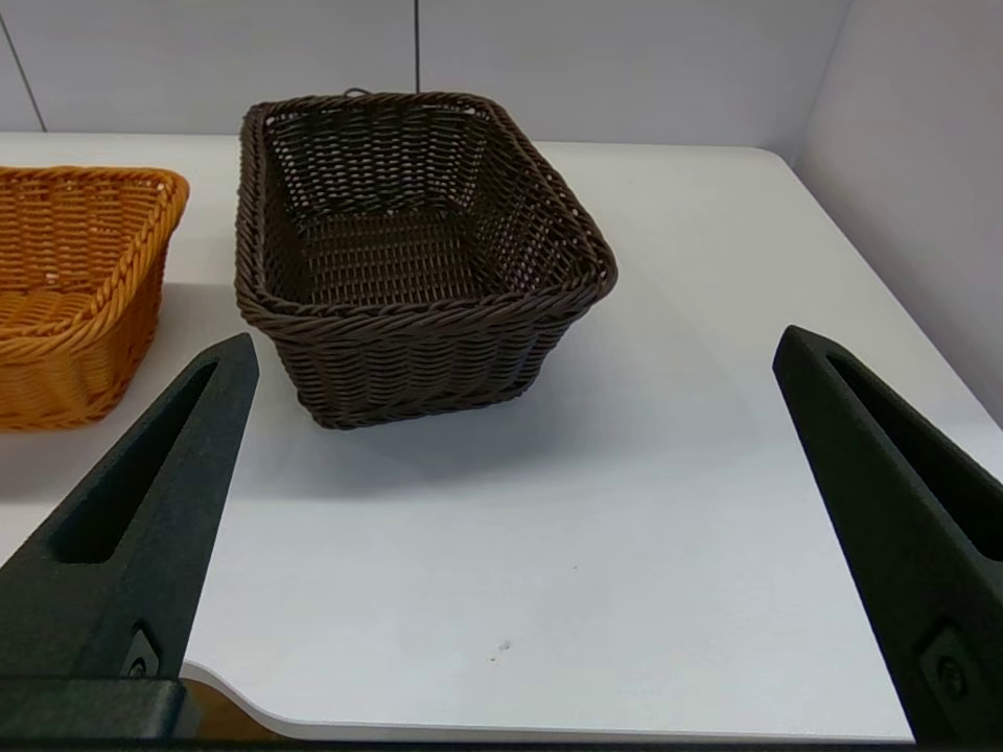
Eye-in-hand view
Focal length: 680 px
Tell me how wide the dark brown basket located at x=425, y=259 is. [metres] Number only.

0.197

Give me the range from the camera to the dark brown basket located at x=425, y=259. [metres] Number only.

0.526

